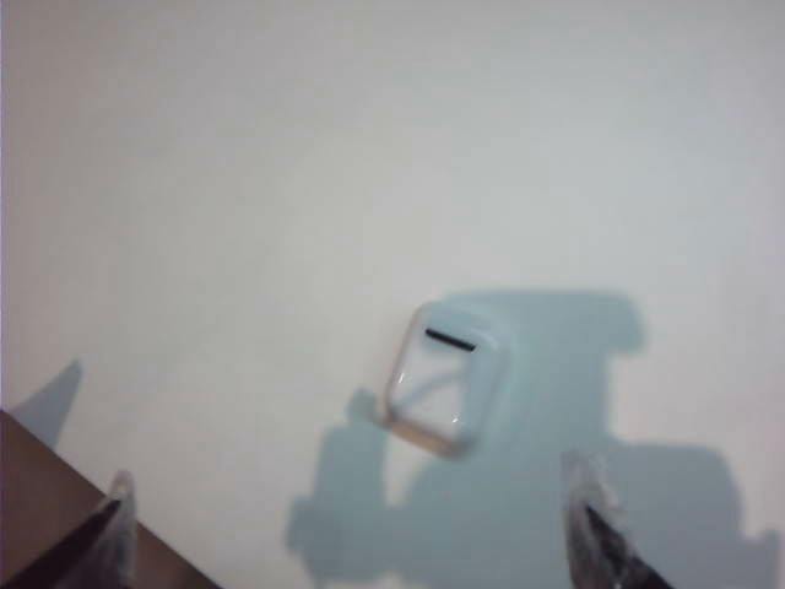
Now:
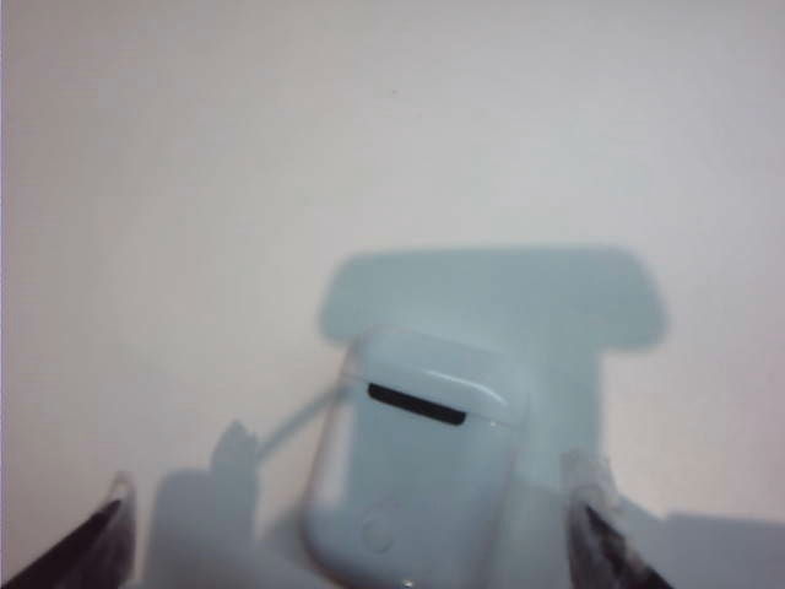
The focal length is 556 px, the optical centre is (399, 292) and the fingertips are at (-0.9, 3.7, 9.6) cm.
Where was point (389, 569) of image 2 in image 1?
[430, 418]
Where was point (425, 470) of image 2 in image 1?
[452, 372]
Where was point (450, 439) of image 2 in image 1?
[466, 357]
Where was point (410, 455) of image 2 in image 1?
[445, 364]
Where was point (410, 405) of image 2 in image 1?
[447, 340]
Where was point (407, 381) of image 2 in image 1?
[445, 328]
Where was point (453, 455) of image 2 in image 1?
[467, 365]
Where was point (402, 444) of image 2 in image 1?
[441, 359]
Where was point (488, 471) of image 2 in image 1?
[486, 375]
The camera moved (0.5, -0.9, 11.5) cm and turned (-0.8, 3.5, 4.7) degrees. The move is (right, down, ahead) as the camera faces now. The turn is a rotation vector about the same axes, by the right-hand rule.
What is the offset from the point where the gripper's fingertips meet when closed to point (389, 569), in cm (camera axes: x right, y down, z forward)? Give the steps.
Match in image 1: (430, 418)
Lens distortion: small
With the camera's turn undone = (430, 418) rotated by (0.8, -3.5, -4.7) degrees = (406, 408)
Parallax in y = 408 - 569 = -161 px
Pixels from centre = 408 - 292 = 116 px
Depth = (focal length * move down - pixels from centre * move ahead) / parallax = (556 * (-0.9) - 116 * 11.5) / (-161) = (-500.4 - 1334) / (-161) = -1834.4 / (-161) = 11.4 cm
Right of the camera = (x - centre x) * depth / focal length = (389 - 399) * 11.4 / 556 = -0.2 cm
Down from the camera = (y - centre y) * depth / focal length = (569 - 292) * 11.4 / 556 = 5.7 cm
From the fingertips = (right, down, depth) - fingertips = (-0.2, 5.7, 11.4) - (-0.9, 3.7, 9.6) = (0.7, 2.0, 1.8) cm
Between the fingers? no
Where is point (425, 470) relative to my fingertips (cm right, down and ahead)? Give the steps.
Match in image 1: (452, 372)
Lens distortion: small
With the camera's turn undone = (452, 372) rotated by (0.8, -3.5, -4.7) degrees = (424, 361)
Parallax in y = 361 - 470 = -109 px
Pixels from centre = 361 - 292 = 69 px
Depth = (focal length * move down - pixels from centre * move ahead) / parallax = (556 * (-0.9) - 69 * 11.5) / (-109) = (-500.4 - 793.5) / (-109) = -1293.9 / (-109) = 11.9 cm
Right of the camera = (x - centre x) * depth / focal length = (425 - 399) * 11.9 / 556 = 0.6 cm
Down from the camera = (y - centre y) * depth / focal length = (470 - 292) * 11.9 / 556 = 3.8 cm
From the fingertips = (right, down, depth) - fingertips = (0.6, 3.8, 11.9) - (-0.9, 3.7, 9.6) = (1.5, 0.1, 2.3) cm
Between the fingers? no
